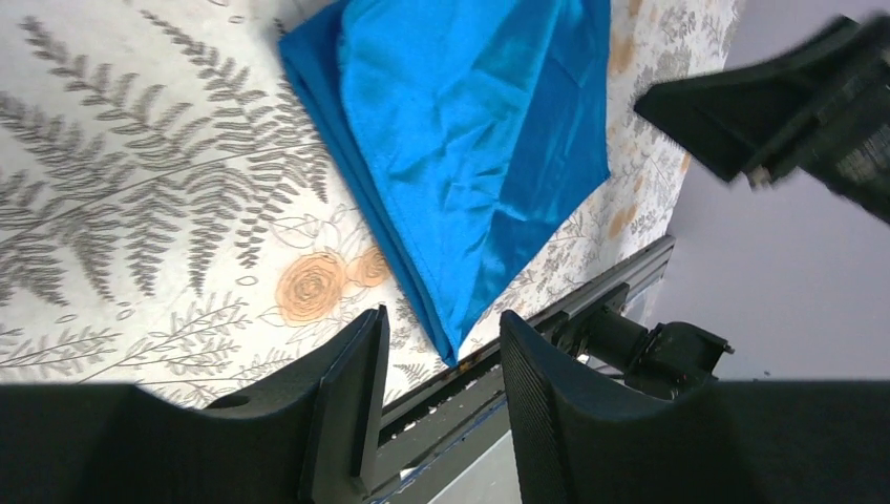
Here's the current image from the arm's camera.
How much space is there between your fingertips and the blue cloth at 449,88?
13.4 centimeters
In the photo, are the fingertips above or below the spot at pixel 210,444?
above
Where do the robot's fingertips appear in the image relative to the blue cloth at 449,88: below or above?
below
